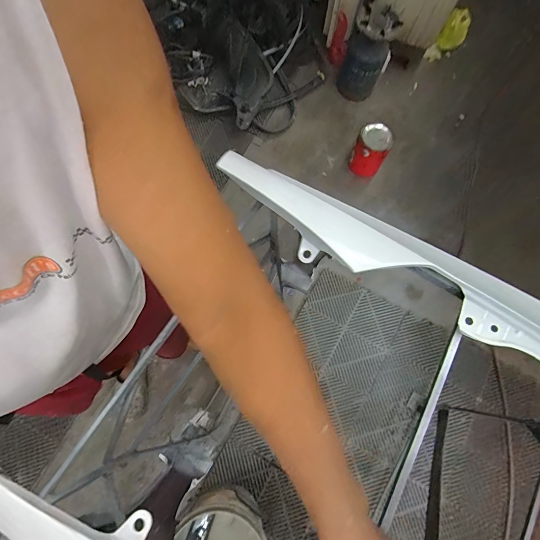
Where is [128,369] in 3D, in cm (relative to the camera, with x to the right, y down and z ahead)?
(-51.0, 35.8, 118.3)

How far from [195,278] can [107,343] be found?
0.341 meters

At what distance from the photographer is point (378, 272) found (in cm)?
149.6

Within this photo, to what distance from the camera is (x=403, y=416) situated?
1280 mm

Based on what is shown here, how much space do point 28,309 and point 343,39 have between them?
1860 millimetres

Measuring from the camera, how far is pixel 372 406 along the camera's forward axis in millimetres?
1313

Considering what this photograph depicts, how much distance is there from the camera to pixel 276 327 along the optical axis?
0.930 ft

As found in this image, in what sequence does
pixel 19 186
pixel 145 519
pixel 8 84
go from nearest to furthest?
pixel 8 84 < pixel 19 186 < pixel 145 519

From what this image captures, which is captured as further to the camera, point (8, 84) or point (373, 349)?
point (373, 349)

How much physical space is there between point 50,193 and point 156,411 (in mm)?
1270

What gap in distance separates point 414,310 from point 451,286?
1054 millimetres

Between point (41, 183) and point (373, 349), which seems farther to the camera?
point (373, 349)

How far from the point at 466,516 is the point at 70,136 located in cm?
165.5

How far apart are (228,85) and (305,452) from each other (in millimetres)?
1734

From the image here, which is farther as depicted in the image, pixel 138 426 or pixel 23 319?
pixel 138 426

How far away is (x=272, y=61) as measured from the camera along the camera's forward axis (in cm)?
166.7

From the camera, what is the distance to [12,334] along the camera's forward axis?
29.0 centimetres

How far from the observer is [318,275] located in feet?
4.852

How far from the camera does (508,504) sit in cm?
120.2

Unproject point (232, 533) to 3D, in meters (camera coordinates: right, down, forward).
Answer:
(-0.122, 0.862, 1.075)

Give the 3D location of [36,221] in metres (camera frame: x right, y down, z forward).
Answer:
(-0.148, -0.031, 0.209)

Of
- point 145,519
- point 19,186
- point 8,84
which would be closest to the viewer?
point 8,84

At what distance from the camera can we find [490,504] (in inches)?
47.87
